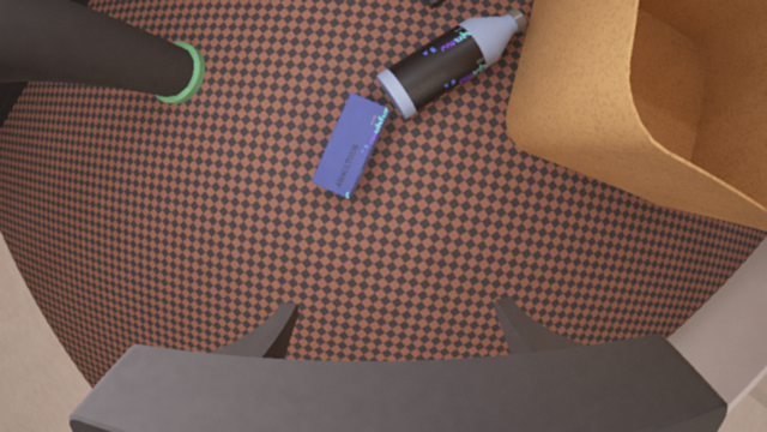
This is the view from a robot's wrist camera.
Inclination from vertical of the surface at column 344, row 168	90 deg
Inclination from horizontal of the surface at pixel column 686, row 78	0 deg
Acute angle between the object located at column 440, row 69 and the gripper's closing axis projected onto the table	32 deg
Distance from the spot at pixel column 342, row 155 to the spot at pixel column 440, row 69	15.0 cm
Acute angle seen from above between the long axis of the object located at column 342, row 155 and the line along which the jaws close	64 deg
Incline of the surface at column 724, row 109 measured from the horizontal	90 deg
